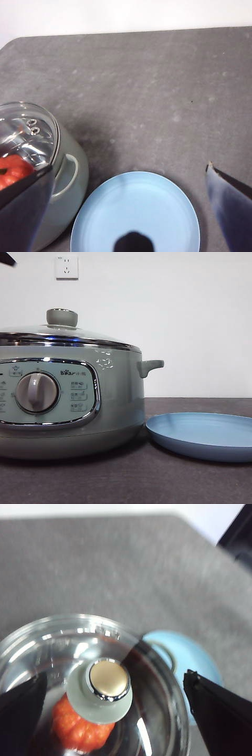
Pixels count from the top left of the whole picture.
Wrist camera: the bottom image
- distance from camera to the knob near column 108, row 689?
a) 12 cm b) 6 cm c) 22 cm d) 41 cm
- c
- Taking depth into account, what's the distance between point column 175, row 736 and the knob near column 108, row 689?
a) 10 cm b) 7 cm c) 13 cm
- c
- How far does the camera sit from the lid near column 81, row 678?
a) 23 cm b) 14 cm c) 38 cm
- a
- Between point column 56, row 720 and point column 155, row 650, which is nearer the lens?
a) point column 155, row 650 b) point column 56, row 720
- b
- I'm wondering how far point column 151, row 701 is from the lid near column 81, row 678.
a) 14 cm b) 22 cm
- a
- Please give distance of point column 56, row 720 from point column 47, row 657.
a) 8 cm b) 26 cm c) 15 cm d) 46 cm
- a
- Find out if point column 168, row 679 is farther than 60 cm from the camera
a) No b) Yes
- a
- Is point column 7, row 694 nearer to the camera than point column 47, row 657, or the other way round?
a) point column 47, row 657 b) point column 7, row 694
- b
